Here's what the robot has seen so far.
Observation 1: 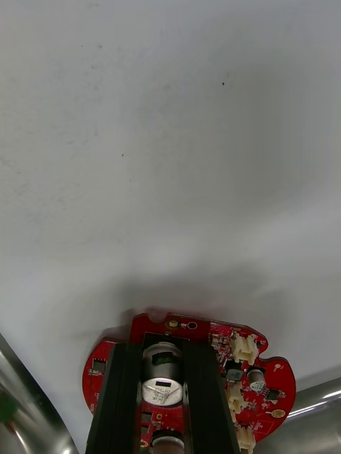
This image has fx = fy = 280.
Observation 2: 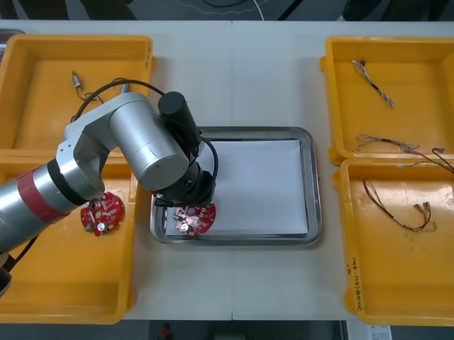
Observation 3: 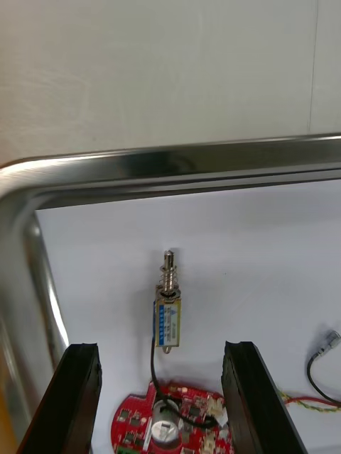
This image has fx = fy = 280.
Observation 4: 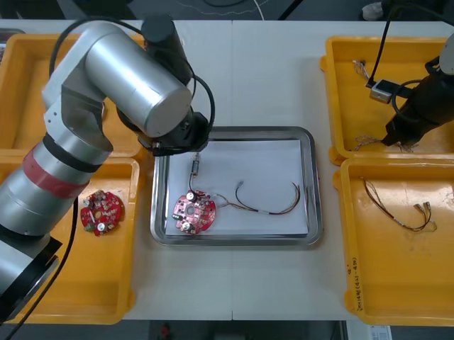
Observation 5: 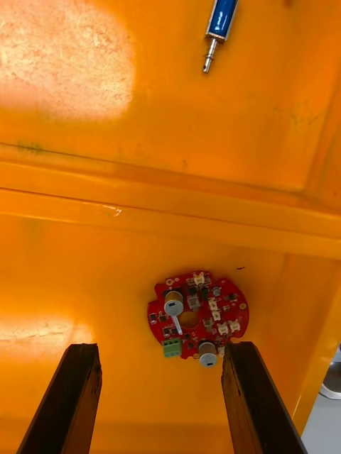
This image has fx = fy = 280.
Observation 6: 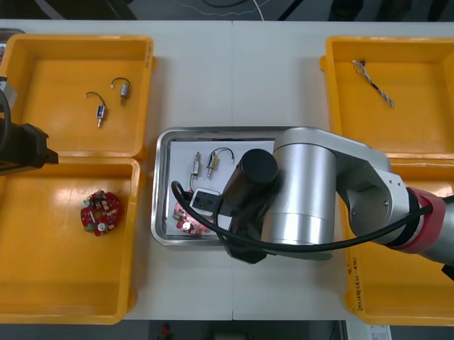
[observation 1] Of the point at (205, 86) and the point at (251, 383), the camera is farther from the point at (251, 383).
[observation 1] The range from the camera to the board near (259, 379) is 106 mm.
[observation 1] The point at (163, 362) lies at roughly 95 mm from the camera.
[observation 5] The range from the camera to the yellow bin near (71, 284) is 242 mm.
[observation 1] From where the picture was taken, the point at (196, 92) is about 80 mm away.
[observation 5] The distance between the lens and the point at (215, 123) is 220 mm.
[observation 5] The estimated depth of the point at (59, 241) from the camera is 231 mm.
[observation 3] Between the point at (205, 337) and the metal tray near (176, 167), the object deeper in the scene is the point at (205, 337).
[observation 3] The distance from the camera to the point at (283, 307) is 168 mm.
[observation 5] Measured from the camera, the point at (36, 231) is 226 mm away.
